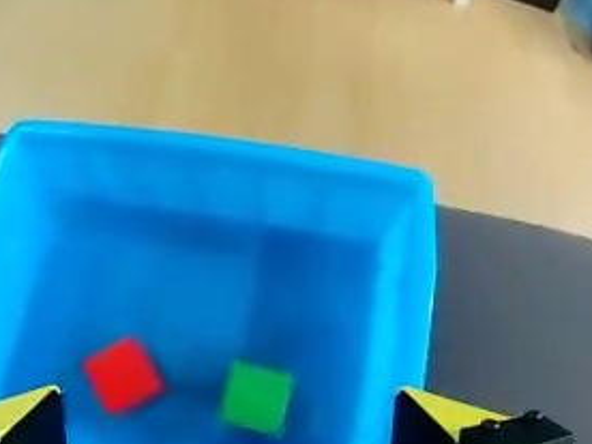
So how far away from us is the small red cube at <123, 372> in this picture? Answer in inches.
~8.3 in.

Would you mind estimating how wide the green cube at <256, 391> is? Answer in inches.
~1.1 in.

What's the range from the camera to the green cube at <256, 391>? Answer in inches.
~8.1 in.

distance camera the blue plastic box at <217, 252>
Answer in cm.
~26.4 cm.

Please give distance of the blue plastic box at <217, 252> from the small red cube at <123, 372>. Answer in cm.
~9.0 cm.

